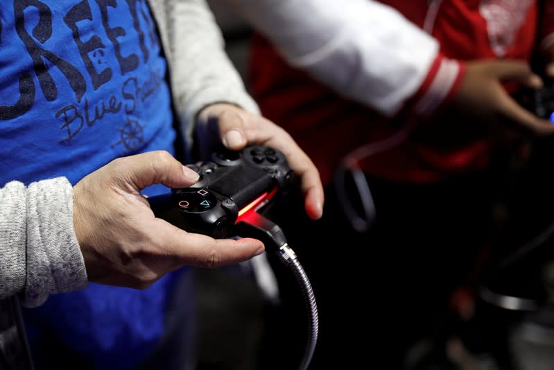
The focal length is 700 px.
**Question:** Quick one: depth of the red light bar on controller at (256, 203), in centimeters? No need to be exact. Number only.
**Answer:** 67

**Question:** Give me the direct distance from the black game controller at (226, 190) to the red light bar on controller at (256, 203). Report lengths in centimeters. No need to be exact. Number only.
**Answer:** 4

